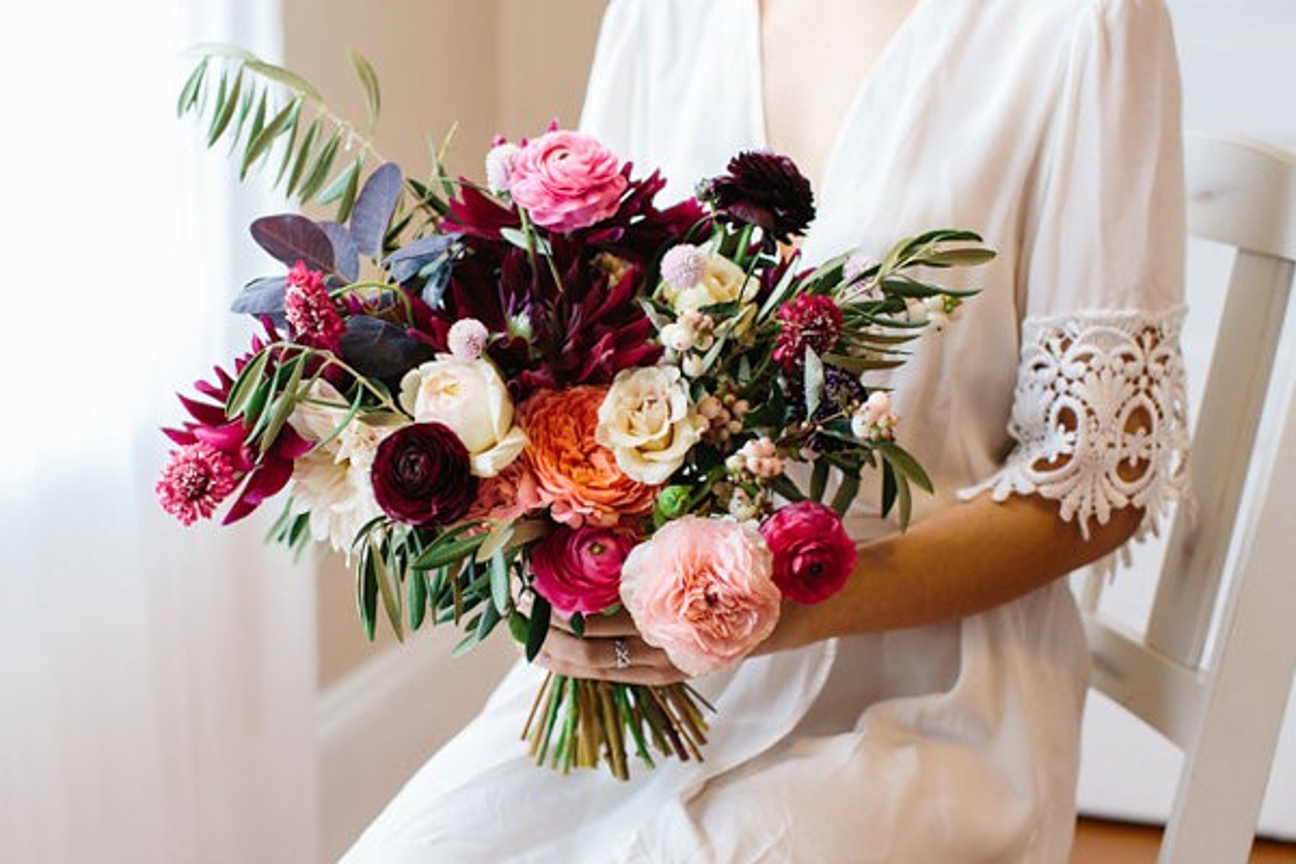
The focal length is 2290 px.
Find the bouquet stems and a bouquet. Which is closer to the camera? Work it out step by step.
Bouquet stems: at (612, 724), depth ≈ 129.7 cm
Bouquet: at (554, 398), depth ≈ 114.3 cm
Comparison: 114.3 < 129.7
Closer to the camera: bouquet
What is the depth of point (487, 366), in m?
1.127
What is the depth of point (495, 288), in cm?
118.3
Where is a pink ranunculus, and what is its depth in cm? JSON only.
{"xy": [703, 592], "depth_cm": 110.1}
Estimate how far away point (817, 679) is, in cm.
134.5
